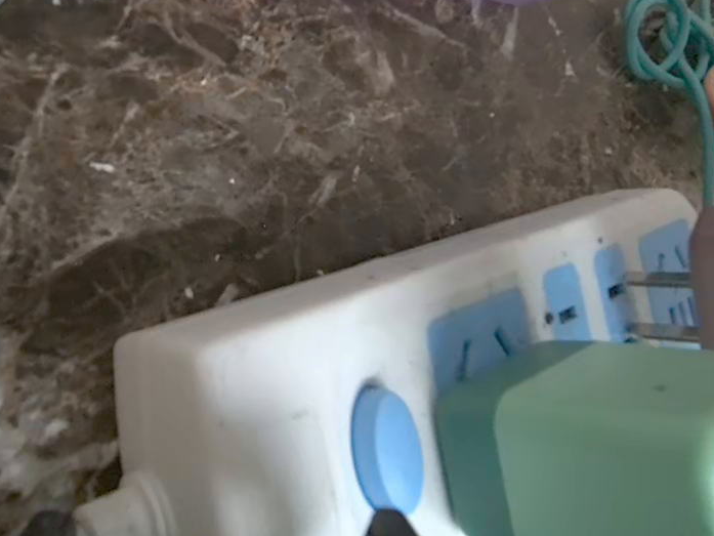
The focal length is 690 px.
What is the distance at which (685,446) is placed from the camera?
0.358 ft

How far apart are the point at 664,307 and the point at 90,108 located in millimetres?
157

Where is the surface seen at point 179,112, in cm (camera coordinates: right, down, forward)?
(-3.6, -3.0, 13.3)

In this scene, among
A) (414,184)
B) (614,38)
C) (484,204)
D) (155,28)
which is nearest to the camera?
(155,28)

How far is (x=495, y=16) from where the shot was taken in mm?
218

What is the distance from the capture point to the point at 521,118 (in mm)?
225

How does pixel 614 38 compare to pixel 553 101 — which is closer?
pixel 553 101

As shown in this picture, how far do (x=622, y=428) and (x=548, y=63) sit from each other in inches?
5.99

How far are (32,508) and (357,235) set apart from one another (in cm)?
9.0

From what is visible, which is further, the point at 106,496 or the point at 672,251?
the point at 672,251

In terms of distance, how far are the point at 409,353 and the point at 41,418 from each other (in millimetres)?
66

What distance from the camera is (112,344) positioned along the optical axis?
12.1 cm

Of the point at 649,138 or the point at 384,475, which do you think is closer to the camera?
the point at 384,475

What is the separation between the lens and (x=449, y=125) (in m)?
0.20

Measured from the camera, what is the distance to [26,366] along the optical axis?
10.9 cm

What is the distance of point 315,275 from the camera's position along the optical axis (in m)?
0.16

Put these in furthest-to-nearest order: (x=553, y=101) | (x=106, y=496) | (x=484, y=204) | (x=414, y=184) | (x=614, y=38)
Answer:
(x=614, y=38), (x=553, y=101), (x=484, y=204), (x=414, y=184), (x=106, y=496)

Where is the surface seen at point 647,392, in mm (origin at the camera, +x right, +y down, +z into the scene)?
(43, 17, 122)

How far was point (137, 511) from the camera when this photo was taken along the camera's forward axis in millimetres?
107

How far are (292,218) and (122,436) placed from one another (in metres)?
0.06

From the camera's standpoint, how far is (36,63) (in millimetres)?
111

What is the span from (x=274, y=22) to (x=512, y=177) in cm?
9.4

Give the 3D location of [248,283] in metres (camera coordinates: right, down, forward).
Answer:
(-0.023, 0.003, 0.144)
